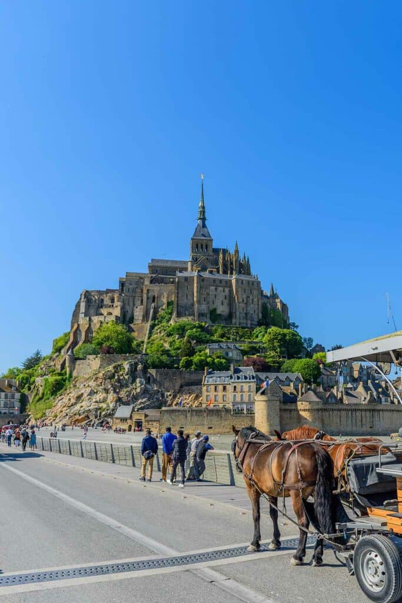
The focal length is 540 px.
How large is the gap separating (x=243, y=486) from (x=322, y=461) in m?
7.53

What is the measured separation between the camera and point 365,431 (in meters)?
60.3

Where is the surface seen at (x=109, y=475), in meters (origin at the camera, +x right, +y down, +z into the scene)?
(-2.81, 5.33, 16.52)

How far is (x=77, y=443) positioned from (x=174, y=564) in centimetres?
2059

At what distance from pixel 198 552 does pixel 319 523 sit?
180 cm

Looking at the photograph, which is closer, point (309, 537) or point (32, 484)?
point (309, 537)

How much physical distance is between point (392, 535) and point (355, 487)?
684 millimetres

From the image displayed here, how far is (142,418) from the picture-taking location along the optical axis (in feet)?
221

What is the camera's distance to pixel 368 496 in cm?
636

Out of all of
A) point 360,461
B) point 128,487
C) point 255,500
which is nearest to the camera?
point 360,461

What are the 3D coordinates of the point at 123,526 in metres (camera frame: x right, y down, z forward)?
(-1.29, 3.72, 8.94)

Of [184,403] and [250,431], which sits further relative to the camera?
[184,403]

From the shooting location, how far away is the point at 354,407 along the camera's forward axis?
6025 centimetres

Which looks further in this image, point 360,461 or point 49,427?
point 49,427

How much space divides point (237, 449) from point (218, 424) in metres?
55.1

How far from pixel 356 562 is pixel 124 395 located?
7446 cm

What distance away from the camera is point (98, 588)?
18.7 ft

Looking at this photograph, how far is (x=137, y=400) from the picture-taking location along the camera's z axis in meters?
77.4

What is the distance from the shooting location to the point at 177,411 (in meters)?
61.0

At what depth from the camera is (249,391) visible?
7131 centimetres

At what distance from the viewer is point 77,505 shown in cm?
1113

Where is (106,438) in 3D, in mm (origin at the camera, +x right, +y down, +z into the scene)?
(-8874, 12895, 50812)

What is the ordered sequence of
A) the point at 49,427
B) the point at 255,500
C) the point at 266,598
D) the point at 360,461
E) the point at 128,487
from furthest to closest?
the point at 49,427
the point at 128,487
the point at 255,500
the point at 360,461
the point at 266,598
